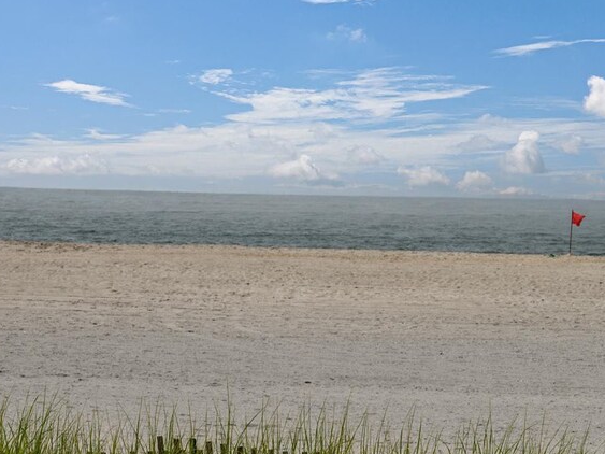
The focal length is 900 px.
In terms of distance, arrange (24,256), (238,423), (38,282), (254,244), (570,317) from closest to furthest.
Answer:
(238,423)
(570,317)
(38,282)
(24,256)
(254,244)

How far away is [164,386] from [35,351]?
3198mm

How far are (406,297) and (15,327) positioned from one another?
326 inches

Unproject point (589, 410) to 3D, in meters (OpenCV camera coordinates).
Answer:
(3.04, 1.94, 9.12)

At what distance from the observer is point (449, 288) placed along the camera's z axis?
21.7 m

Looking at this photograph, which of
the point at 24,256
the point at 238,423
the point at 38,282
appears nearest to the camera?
the point at 238,423

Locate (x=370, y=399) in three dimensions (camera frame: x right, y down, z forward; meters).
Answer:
(0.75, 1.92, 9.84)

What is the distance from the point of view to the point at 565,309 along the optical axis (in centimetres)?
1756

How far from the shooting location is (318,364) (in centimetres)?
1207

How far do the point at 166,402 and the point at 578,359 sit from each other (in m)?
5.86

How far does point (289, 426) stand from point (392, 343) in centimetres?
556

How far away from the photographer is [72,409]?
944cm

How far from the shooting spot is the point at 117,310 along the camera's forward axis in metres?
17.4

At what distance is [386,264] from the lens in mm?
29502

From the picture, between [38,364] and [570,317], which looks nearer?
[38,364]

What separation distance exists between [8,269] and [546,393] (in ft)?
61.1

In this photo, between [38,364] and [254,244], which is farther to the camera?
[254,244]

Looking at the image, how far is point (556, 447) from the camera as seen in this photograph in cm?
758

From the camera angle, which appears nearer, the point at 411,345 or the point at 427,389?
the point at 427,389

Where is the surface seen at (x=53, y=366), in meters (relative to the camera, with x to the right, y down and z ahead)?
(-3.16, 1.80, 11.90)

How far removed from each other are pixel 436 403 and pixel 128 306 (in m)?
9.70

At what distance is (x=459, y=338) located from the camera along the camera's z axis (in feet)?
46.3

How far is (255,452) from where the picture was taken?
5.19 metres
